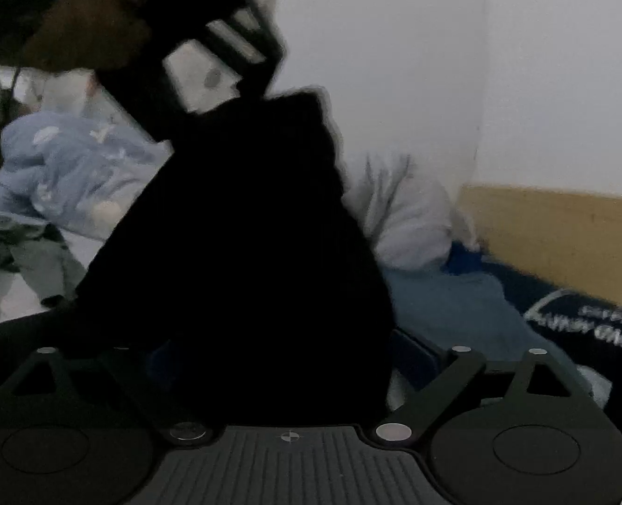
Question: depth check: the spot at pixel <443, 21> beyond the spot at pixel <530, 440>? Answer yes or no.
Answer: Yes.

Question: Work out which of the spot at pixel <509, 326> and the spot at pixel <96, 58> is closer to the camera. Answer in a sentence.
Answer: The spot at pixel <96, 58> sits closer.

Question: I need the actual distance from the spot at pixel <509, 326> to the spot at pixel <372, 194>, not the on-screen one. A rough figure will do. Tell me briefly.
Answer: Close to 570 millimeters.

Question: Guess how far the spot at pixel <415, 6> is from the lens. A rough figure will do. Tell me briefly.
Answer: 1268 millimeters or so.

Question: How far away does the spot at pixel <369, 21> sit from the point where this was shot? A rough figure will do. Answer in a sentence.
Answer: It's 1266 millimeters away.

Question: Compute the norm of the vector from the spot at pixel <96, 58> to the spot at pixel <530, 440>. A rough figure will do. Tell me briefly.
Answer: Around 221 millimeters, point to point.

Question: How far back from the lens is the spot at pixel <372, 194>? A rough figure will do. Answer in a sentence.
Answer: Its depth is about 897 millimeters.

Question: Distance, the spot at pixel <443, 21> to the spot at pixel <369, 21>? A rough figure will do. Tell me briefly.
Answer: Close to 374 millimeters.

